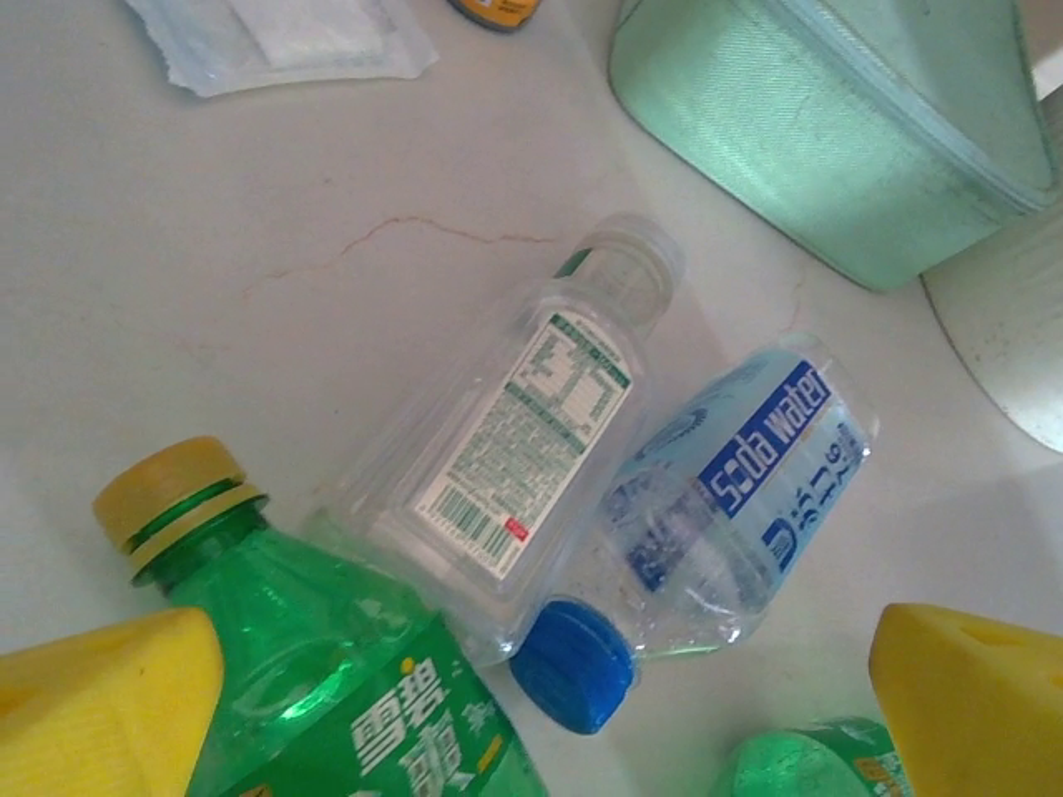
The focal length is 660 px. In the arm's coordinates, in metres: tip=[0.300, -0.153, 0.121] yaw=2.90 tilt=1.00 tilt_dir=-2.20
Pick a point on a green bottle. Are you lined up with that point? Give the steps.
Green bottle: at (352, 696)
Where the gripper would land if lowered straight down: (422, 661)
Offset right in the image ≈ -0.014 m
Offset up in the image ≈ -0.007 m
Image right, in the arm's axes = (cos(yaw), sin(yaw)) = (cos(2.90), sin(2.90)) = (-0.971, 0.239)
Image up, in the arm's axes = (-sin(yaw), cos(yaw)) = (-0.239, -0.971)
Move = offset right × image right + offset up × image up = -0.014 × (-0.971, 0.239) + (-0.007) × (-0.239, -0.971) = (0.015, 0.003) m
New position = tip + move = (0.300, -0.153) + (0.015, 0.003) = (0.315, -0.150) m
Distance to move = √(0.015² + 0.003²) = 0.015 m
Lined up (within 0.02 m)? 0.015 < 0.02, so yes
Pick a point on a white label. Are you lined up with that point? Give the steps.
White label: at (489, 498)
Where the gripper would land if lowered straight down: (422, 661)
Offset right in the image ≈ 0.012 m
Offset up in the image ≈ 0.035 m
Image right, in the arm's axes = (cos(yaw), sin(yaw)) = (cos(2.90), sin(2.90)) = (-0.971, 0.239)
Image up, in the arm's axes = (-sin(yaw), cos(yaw)) = (-0.239, -0.971)
Move = offset right × image right + offset up × image up = 0.012 × (-0.971, 0.239) + 0.035 × (-0.239, -0.971) = (-0.020, -0.031) m
New position = tip + move = (0.300, -0.153) + (-0.020, -0.031) = (0.280, -0.184) m
Distance to move = √((-0.020)² + (-0.031)²) = 0.037 m
Lined up (within 0.02 m)? 0.037 ≥ 0.02, so no
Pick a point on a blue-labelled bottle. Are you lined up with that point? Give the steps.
Blue-labelled bottle: at (706, 522)
Where the gripper would land if lowered straight down: (422, 661)
Offset right in the image ≈ 0.079 m
Offset up in the image ≈ 0.038 m
Image right, in the arm's axes = (cos(yaw), sin(yaw)) = (cos(2.90), sin(2.90)) = (-0.971, 0.239)
Image up, in the arm's axes = (-sin(yaw), cos(yaw)) = (-0.239, -0.971)
Move = offset right × image right + offset up × image up = 0.079 × (-0.971, 0.239) + 0.038 × (-0.239, -0.971) = (-0.086, -0.018) m
New position = tip + move = (0.300, -0.153) + (-0.086, -0.018) = (0.214, -0.171) m
Distance to move = √((-0.086)² + (-0.018)²) = 0.088 m
Lined up (within 0.02 m)? 0.088 ≥ 0.02, so no
